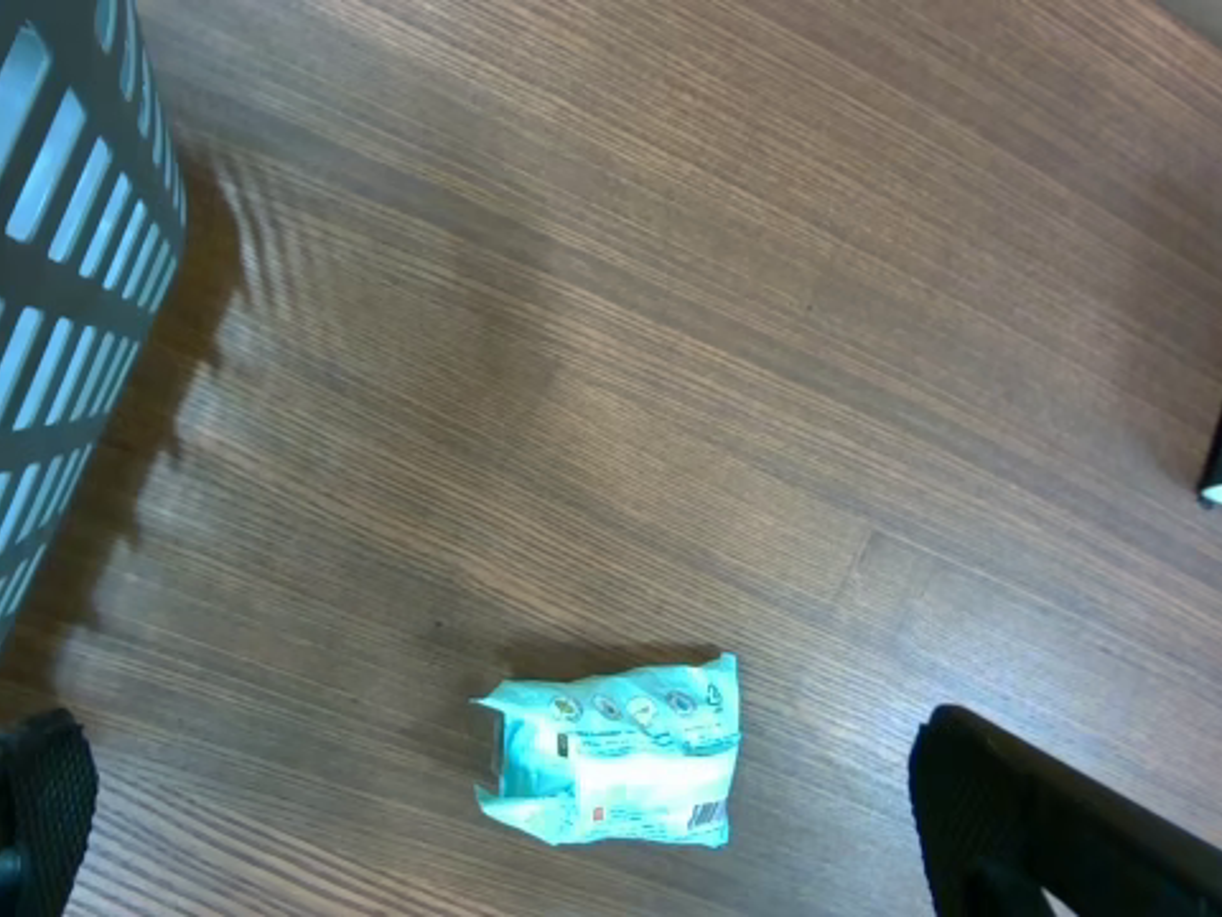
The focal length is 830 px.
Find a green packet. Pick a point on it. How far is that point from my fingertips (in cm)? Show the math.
Where the fingertips would meet: at (499, 753), depth: about 9.5 cm
Green packet: at (614, 762), depth: about 31.4 cm
Forward = object depth - fingertip depth = 31.4 - 9.5 = 21.9 cm
Right of the fingertips: about 4.2 cm
Down from the fingertips: about 8.1 cm
Straight-line distance = sqrt(forward^2 + right^2 + down^2) = sqrt(21.9^2 + 4.2^2 + 8.1^2) = 23.7 cm
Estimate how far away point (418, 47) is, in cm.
33.0
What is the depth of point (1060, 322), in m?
0.381
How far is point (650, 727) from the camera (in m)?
0.322
